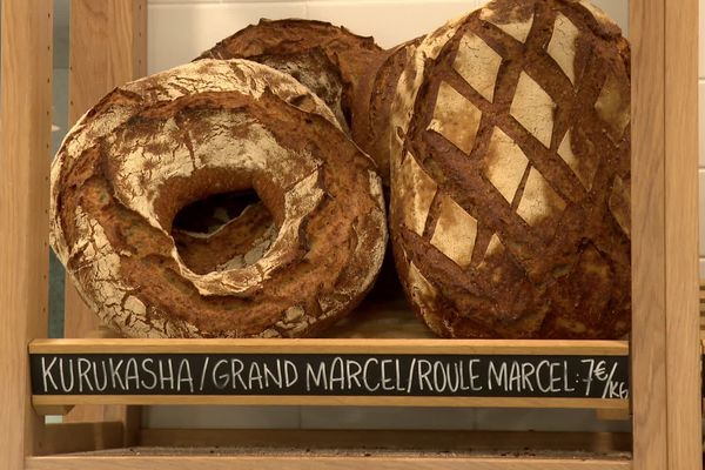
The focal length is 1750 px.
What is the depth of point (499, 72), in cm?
173.0
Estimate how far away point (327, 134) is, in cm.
181.6
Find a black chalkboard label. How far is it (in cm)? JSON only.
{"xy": [331, 373], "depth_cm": 160.3}
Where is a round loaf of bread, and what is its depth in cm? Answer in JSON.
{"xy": [201, 163], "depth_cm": 181.4}
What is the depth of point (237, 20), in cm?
210.5
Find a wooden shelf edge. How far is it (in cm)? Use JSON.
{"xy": [335, 348], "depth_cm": 159.6}
